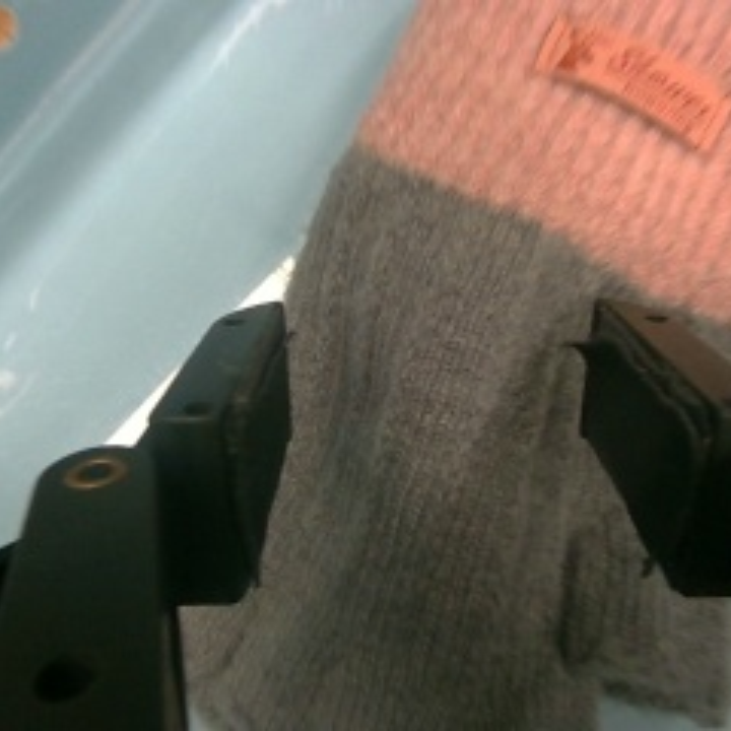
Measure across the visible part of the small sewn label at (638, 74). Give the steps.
Real size: about 1.2 cm
Opposite edges: (622, 106), (653, 46)
Size in pixels = sqrt((653 - 622)^2 + (106 - 46)^2) = 68 px
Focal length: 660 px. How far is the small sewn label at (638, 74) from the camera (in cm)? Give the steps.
Distance = focal length * real size / size in pixels = 660 * 1.2 / 68 = 11.6 cm
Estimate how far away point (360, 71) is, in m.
0.153
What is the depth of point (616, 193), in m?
0.124
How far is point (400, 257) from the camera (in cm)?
13.1
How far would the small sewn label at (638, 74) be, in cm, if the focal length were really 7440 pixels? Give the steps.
Distance = focal length * real size / size in pixels = 7440 * 1.2 / 68 = 131.3 cm
